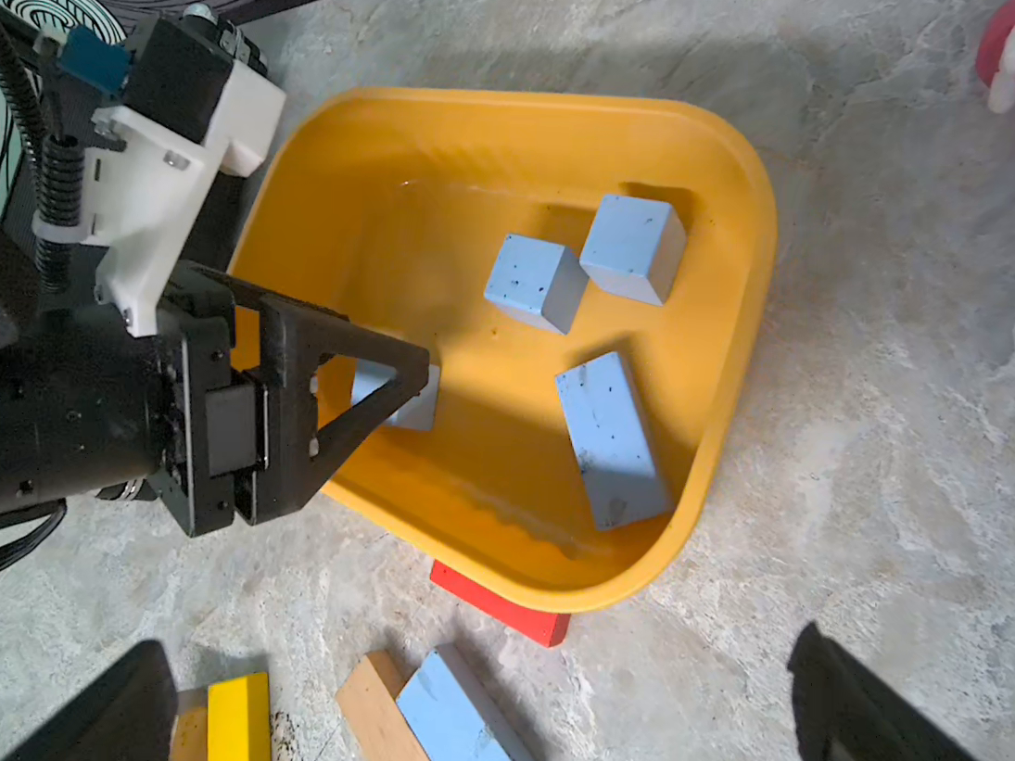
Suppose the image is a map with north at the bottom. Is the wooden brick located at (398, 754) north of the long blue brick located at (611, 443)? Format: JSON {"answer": "yes"}
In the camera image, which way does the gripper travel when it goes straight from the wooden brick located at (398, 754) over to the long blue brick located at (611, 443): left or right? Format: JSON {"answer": "right"}
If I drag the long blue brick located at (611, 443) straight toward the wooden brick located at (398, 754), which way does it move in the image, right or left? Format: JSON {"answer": "left"}
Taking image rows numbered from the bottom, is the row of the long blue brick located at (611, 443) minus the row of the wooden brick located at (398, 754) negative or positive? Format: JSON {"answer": "positive"}
